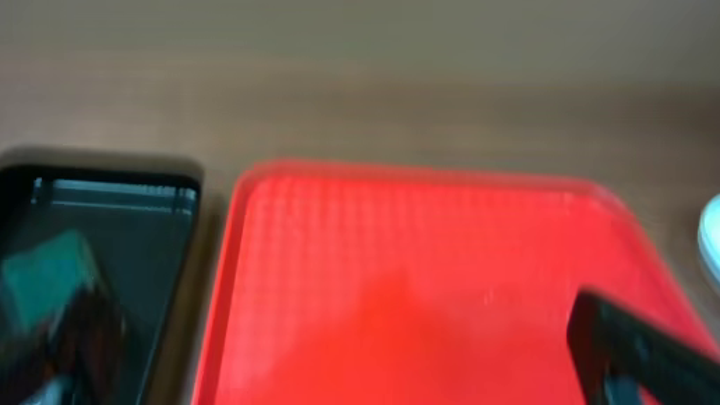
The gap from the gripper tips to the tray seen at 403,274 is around thirty-one centimetres.
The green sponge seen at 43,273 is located thirty-three centimetres from the end effector's fingertips.
